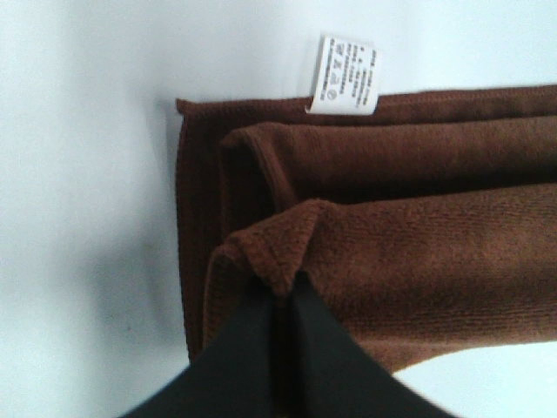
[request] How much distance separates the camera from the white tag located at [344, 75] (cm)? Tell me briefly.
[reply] The distance from the camera to the white tag located at [344, 75] is 18.6 centimetres.
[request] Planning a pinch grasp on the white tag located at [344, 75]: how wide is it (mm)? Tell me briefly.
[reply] The real-world width of the white tag located at [344, 75] is close to 28 millimetres.
